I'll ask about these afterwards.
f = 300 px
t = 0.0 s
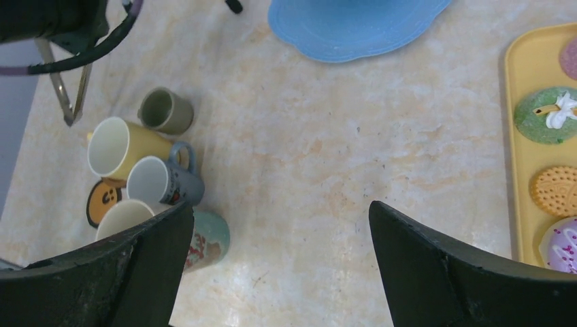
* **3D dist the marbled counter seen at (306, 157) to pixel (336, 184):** 55 mm
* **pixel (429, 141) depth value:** 338 mm
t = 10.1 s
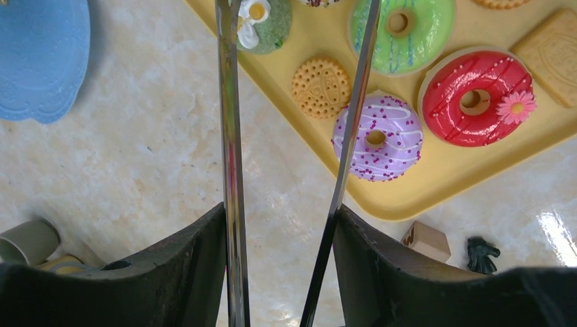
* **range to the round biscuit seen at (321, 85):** 235 mm
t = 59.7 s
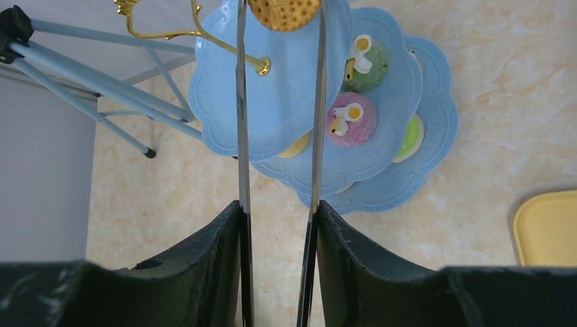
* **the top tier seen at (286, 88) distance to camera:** 214 mm
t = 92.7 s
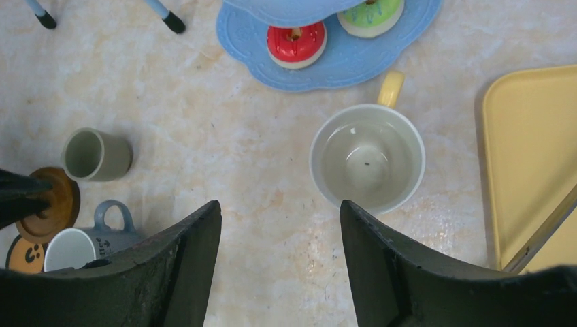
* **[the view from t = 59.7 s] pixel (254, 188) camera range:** 482 mm
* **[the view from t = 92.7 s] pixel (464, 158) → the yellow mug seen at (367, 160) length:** 93 mm
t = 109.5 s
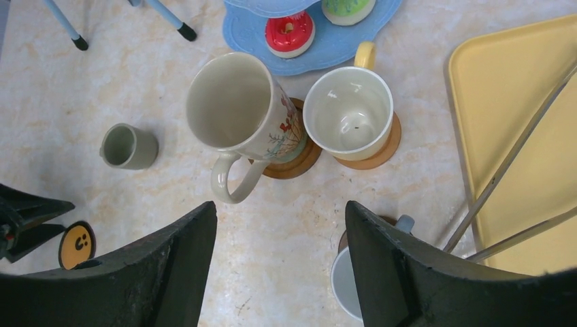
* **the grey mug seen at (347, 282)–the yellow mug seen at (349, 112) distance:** 203 mm
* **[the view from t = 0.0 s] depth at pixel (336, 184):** 369 mm
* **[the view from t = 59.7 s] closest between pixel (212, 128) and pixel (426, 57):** pixel (212, 128)
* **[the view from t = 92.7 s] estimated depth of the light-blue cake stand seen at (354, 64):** 322 mm
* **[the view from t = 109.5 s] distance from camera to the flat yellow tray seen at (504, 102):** 318 mm
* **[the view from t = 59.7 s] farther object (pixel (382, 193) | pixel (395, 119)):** pixel (382, 193)
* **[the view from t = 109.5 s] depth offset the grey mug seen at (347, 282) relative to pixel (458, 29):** -85 mm
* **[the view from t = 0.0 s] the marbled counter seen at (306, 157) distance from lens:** 390 mm
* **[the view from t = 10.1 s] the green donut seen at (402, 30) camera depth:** 193 mm
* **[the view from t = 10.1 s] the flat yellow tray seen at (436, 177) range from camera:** 247 mm
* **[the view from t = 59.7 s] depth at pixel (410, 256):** 351 mm
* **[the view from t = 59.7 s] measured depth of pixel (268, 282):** 450 mm
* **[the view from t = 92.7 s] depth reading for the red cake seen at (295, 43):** 313 mm
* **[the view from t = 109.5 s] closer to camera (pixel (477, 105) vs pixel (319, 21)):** pixel (477, 105)
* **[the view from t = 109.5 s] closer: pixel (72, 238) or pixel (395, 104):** pixel (395, 104)
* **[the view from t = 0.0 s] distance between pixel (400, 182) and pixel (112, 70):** 566 mm
